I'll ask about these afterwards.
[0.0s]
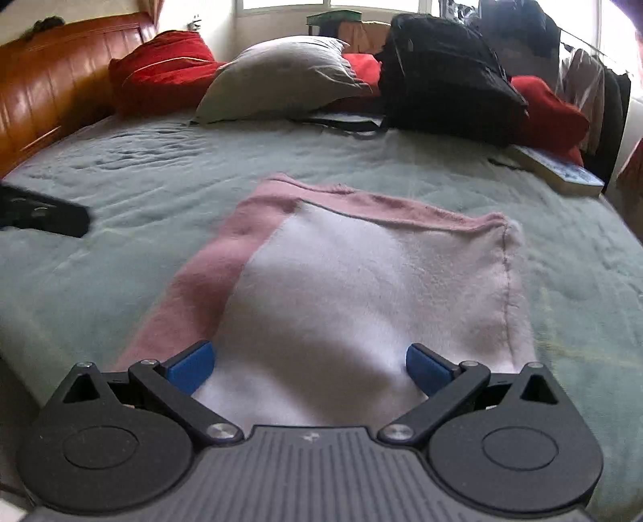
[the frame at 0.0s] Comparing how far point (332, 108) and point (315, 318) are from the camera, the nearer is point (315, 318).
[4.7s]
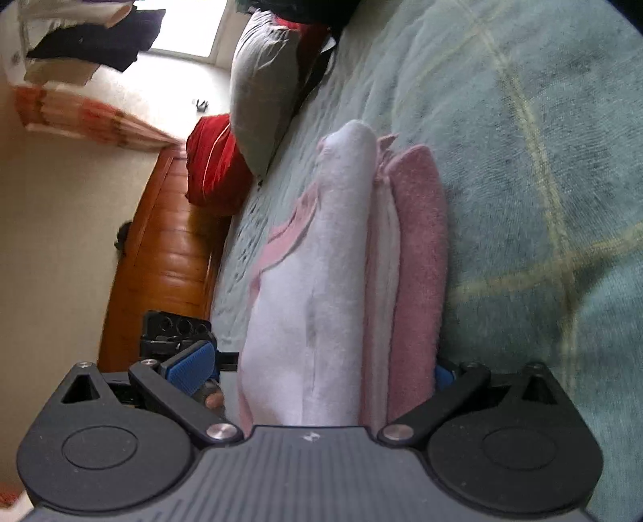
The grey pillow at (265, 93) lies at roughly 59.7 cm from the camera.
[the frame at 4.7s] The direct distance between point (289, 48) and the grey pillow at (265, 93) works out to 13.0 cm.
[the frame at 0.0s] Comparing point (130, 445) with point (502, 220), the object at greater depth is point (502, 220).
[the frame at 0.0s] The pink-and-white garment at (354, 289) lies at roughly 17.1 cm from the camera.
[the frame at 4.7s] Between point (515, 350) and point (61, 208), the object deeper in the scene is point (61, 208).
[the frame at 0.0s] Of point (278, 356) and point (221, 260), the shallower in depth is point (278, 356).
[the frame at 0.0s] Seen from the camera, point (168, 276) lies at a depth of 23.2 cm.
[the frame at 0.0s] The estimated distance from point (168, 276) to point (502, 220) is 27.6 cm.
